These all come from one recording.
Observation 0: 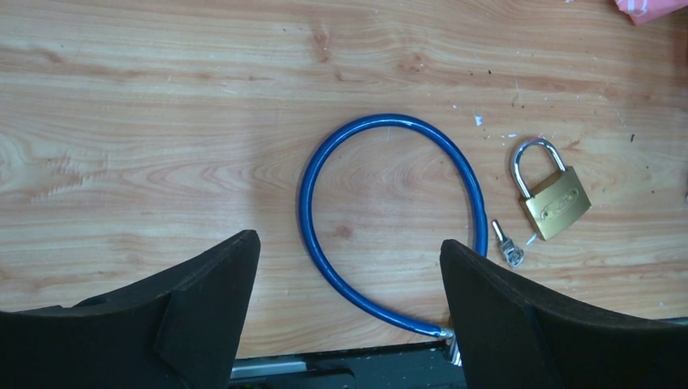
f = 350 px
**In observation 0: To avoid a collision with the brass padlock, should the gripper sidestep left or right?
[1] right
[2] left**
2

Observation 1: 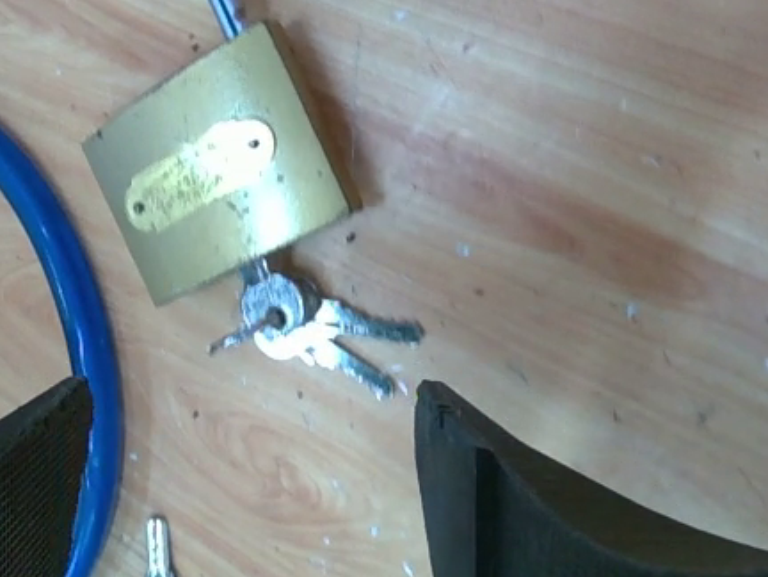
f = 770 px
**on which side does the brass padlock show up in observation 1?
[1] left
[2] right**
1

